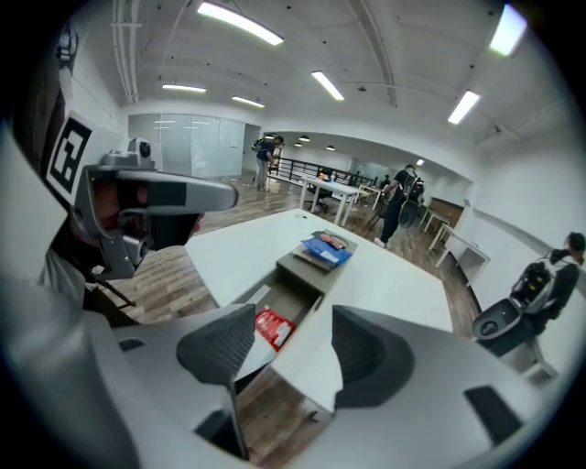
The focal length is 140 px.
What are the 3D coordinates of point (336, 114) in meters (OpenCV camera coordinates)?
(1.326, -3.870, 3.417)

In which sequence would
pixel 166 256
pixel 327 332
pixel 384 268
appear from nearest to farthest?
pixel 327 332 → pixel 384 268 → pixel 166 256

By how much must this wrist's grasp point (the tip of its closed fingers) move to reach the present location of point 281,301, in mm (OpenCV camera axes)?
(-18, 74, 153)

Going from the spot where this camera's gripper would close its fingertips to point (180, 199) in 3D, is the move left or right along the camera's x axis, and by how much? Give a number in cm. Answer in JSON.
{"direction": "left", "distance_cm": 8.3}

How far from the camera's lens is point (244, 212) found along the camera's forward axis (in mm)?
2382

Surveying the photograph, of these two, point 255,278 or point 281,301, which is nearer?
point 281,301

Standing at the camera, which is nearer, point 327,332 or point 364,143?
point 327,332

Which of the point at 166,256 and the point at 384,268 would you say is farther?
the point at 166,256

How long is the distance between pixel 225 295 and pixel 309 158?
623.8cm

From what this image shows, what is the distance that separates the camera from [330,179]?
2.285 metres

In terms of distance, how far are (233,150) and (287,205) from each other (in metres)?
3.802

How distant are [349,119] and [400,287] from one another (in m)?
4.941

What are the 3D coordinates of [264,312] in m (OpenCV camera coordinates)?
(-0.053, 0.132, 0.224)

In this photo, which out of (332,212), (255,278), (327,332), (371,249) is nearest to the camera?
(327,332)

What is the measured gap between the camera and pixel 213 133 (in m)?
3.822

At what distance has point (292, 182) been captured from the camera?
539.5cm

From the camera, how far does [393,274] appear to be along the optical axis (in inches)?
15.97

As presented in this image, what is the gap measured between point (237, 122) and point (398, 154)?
19.626ft

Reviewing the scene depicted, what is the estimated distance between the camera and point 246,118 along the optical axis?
4.312m

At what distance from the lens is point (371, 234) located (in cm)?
252.4

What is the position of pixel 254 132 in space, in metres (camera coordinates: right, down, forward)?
(-1.738, -4.555, 5.012)

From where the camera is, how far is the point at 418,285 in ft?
1.225

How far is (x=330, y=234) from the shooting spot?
417 millimetres

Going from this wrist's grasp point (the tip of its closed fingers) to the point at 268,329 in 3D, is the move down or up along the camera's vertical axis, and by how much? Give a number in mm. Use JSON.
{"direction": "down", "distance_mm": 96}

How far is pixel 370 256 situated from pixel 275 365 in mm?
463

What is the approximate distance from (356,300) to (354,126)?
4.896 metres

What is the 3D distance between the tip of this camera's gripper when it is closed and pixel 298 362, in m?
0.161
